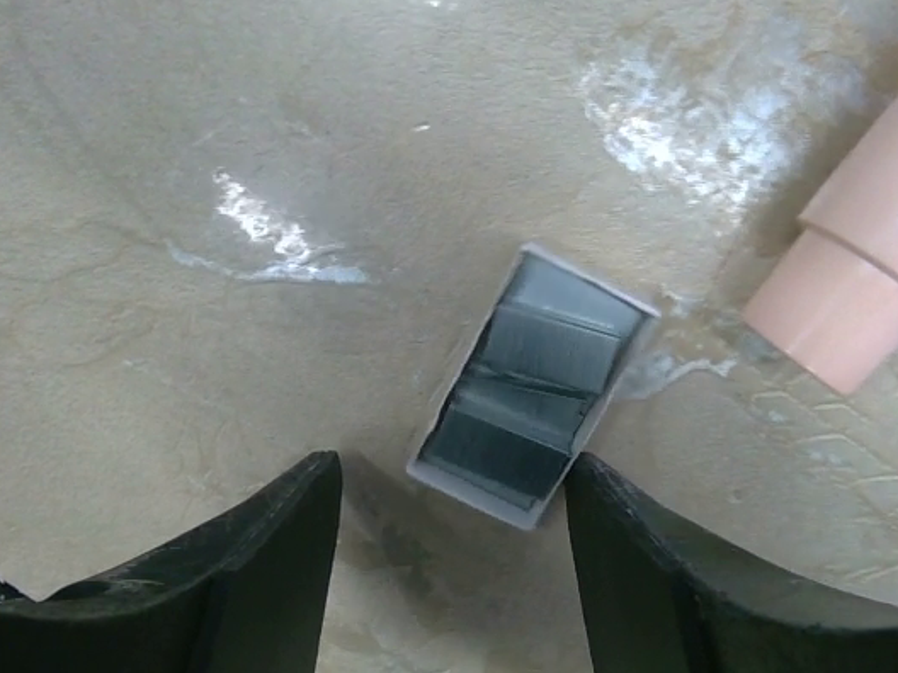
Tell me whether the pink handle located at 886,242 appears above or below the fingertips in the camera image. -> Above
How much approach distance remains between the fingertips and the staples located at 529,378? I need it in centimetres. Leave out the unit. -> 1.3
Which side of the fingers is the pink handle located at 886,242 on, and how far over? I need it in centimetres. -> 7.1 to the right
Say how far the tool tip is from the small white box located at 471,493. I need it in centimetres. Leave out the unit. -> 1.0
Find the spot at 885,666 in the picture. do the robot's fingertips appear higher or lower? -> Higher
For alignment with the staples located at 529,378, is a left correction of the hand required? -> No
